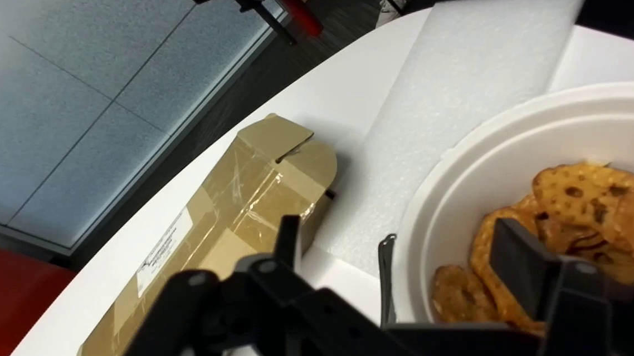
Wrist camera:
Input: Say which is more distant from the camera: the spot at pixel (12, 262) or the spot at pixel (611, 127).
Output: the spot at pixel (12, 262)
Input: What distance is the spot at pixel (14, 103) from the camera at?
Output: about 216.5 cm
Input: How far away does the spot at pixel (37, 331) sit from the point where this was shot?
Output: about 57.4 cm
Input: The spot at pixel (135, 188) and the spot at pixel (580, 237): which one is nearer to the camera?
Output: the spot at pixel (580, 237)
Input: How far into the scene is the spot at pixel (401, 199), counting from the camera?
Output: about 27.5 cm
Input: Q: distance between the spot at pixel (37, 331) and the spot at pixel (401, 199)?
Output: about 57.8 cm
